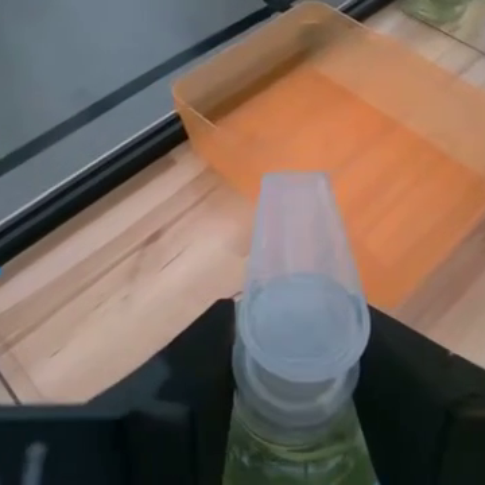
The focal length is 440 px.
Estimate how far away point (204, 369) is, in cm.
7.0
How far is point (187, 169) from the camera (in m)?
0.40
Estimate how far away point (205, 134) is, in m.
0.36
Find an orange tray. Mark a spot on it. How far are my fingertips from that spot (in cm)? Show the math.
Where the fingertips would meet: at (293, 322), depth ≈ 11.0 cm
Orange tray: at (317, 99), depth ≈ 44.3 cm
Forward = object depth - fingertip depth = 44.3 - 11.0 = 33.3 cm
Right of the fingertips ≈ 5.6 cm
Down from the fingertips ≈ -16.9 cm
Straight-line distance = √(forward² + right² + down²) = √(33.3² + 5.6² + (-16.9)²) = 37.8 cm
